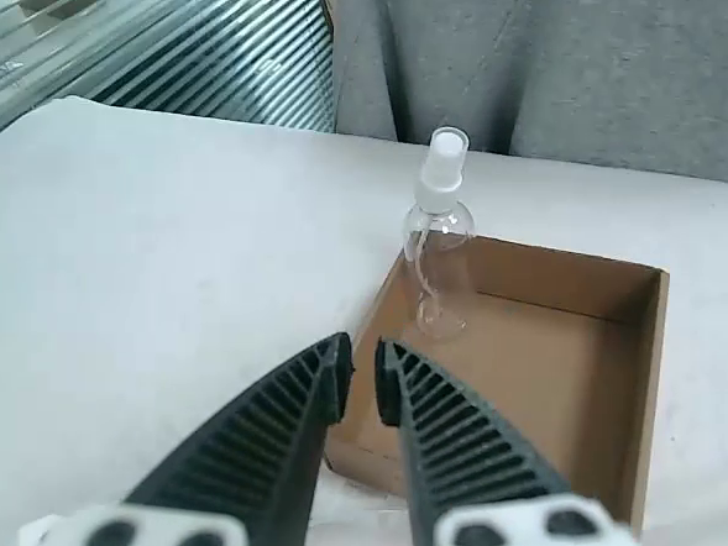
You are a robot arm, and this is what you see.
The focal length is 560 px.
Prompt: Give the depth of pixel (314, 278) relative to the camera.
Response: The depth is 428 mm.

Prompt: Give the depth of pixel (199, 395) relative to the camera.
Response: The depth is 366 mm.

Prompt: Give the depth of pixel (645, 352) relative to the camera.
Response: The depth is 316 mm.

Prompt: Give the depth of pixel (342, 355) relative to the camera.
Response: The depth is 131 mm.

